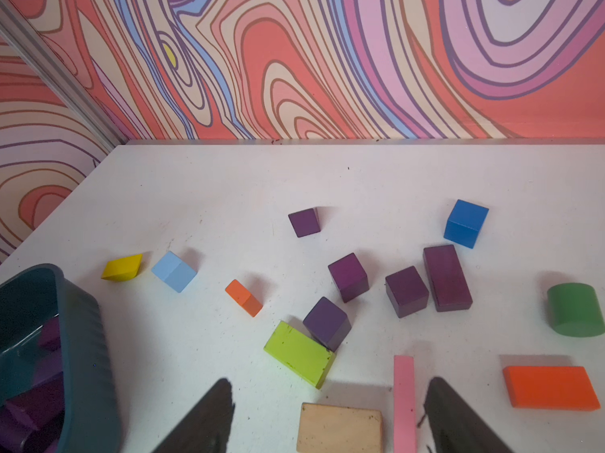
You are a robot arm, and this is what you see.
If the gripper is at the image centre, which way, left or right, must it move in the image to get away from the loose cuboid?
Left.
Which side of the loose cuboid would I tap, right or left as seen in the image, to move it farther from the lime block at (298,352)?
Left.
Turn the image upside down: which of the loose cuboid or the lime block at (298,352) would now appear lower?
The loose cuboid.
